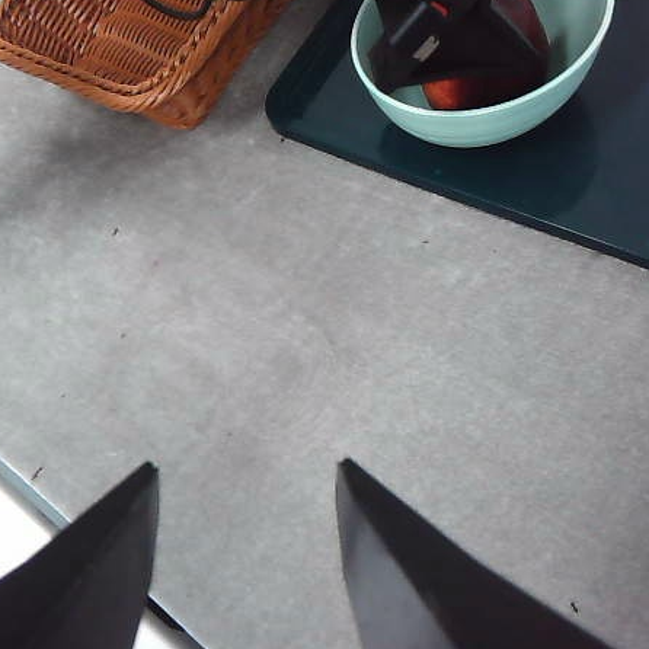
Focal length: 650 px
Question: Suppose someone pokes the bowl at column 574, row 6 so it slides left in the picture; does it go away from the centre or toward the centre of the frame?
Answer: toward the centre

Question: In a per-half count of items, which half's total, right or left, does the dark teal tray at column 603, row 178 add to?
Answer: right

